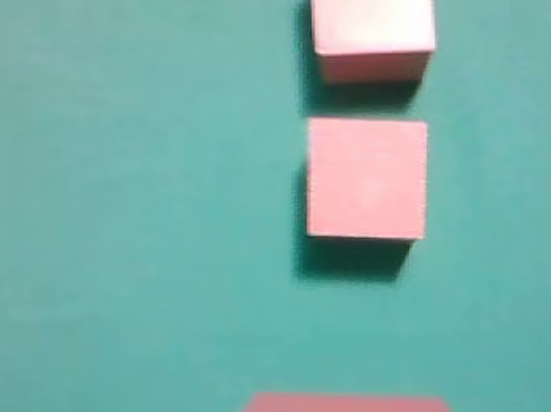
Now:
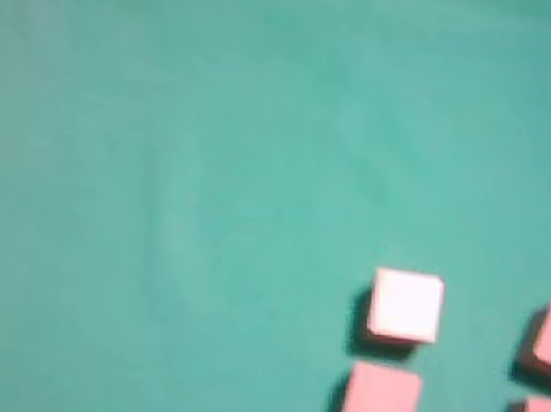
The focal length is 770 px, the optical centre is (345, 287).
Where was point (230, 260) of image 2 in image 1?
[88, 1]
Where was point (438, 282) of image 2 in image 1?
out of view
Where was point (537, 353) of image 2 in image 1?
out of view
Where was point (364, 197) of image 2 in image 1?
out of view
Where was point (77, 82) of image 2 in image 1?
out of view
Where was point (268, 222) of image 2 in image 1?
out of view
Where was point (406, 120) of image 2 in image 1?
out of view
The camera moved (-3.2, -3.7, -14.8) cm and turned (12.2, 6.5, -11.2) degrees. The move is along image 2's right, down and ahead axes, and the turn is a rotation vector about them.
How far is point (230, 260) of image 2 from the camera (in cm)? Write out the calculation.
Match in image 1: (88, 1)
Lens distortion: small
Without the rotation = (88, 1) rotated by (-12.2, -6.5, 11.2) degrees = (51, 117)
Parallax in x = 51 - 230 = -179 px
Pixels from centre = 51 - 345 = -294 px
Depth = (focal length · move right - pixels from centre · move ahead) / parallax = (770 · (-3.2) - (-294) · (-14.8)) / (-179) = (-2464 - 4351.2) / (-179) = -6815.2 / (-179) = 38.1 cm
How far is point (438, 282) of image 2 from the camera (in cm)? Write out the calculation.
Match in image 1: out of view, so can't triangulate
Depth ≈ 35.9 cm
